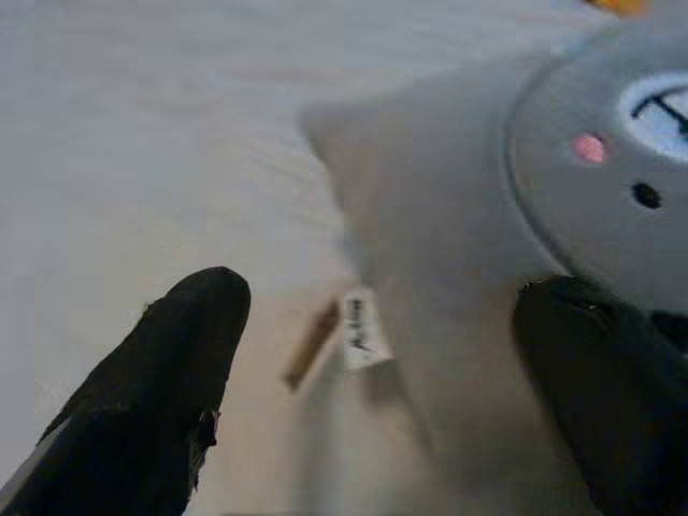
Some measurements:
> Please report the distance between the lens and point (124, 263). [centimetres]
About 29.2 cm from the camera.
> Let me know the depth of point (180, 301). [centimetres]
Looks like 8.1 cm.
> How far back from the lens is point (55, 181) in centimetres?
Approximately 35.5 cm.
> distance camera point (190, 48)
[centimetres]
I'd say 44.9 cm.
